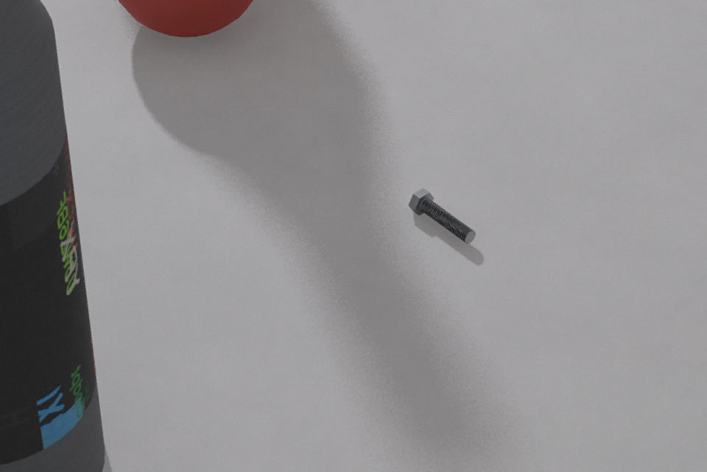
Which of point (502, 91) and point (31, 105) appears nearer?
point (31, 105)

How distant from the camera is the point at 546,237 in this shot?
2.731 ft

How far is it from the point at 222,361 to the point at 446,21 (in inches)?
8.95

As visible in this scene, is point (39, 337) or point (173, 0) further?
point (173, 0)

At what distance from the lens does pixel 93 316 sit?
2.624 ft

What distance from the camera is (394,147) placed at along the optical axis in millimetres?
873

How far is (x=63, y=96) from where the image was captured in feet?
2.942

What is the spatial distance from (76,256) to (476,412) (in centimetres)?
17.1

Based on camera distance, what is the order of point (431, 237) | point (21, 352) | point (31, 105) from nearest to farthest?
1. point (31, 105)
2. point (21, 352)
3. point (431, 237)

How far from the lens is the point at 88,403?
0.712 meters

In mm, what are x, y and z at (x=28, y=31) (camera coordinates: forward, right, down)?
(607, -94, -59)

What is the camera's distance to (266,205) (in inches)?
33.31

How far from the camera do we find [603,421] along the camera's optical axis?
2.496ft

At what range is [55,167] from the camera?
637 millimetres

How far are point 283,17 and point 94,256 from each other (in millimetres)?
170

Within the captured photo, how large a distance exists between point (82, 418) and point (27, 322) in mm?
63

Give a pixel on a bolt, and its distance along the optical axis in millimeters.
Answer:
[440, 215], 831 millimeters

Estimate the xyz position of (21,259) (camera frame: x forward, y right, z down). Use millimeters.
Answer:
(641, -101, 7)
